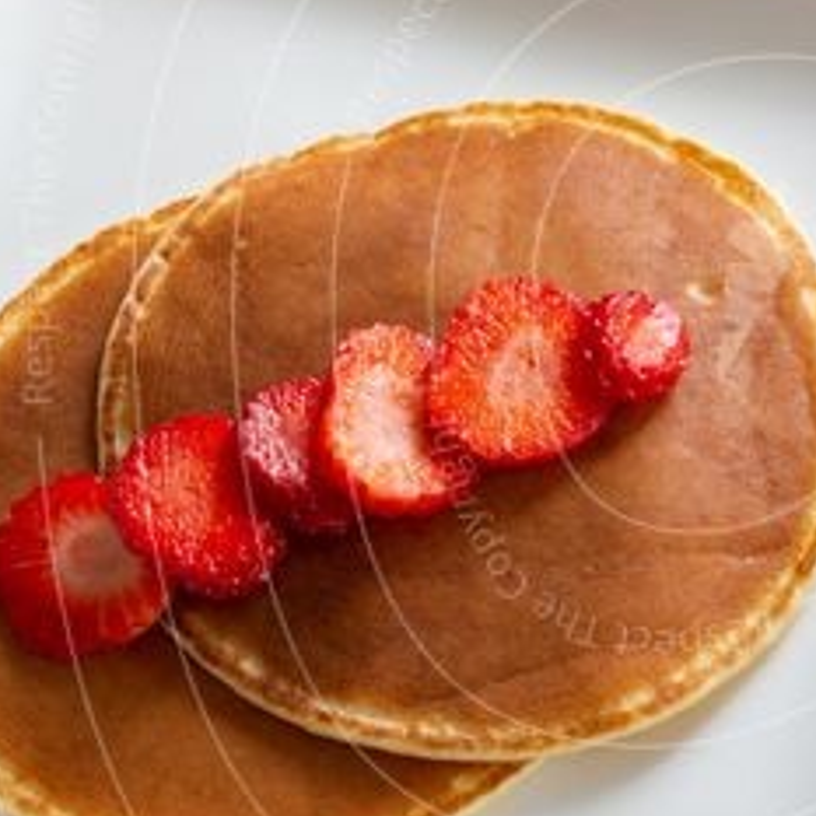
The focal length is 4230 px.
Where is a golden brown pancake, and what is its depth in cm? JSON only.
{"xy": [555, 537], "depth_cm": 61.2}
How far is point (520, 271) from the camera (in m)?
0.62
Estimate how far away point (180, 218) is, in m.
0.63
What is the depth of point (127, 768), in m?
0.61
